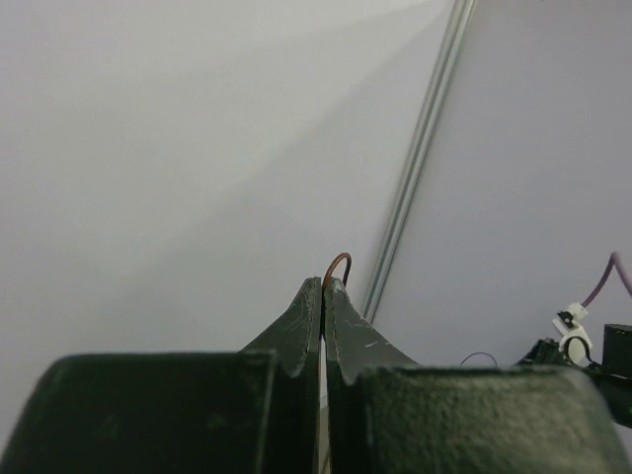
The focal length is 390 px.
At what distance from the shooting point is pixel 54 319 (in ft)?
1.303

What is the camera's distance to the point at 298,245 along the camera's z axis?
0.658 meters

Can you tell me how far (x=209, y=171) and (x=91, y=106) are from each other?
148 mm

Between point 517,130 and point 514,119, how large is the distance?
0.071 feet

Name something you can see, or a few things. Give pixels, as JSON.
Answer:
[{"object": "brown wire", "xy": [339, 259]}]

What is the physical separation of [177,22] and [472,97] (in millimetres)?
584

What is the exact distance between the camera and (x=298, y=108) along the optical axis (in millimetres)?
546

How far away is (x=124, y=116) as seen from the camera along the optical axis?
379mm

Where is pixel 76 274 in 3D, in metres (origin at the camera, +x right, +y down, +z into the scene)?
(-0.254, 0.038, 0.397)

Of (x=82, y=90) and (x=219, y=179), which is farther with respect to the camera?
(x=219, y=179)

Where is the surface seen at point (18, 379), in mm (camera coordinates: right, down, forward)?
(-310, 145, 391)

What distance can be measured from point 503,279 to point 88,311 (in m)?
0.685

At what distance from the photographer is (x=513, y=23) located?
70.4cm

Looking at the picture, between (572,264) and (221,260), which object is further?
(572,264)

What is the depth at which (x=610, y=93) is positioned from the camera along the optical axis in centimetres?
61.9

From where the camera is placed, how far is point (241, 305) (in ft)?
1.987

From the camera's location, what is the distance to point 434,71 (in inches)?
30.38

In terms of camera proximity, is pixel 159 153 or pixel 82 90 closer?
pixel 82 90
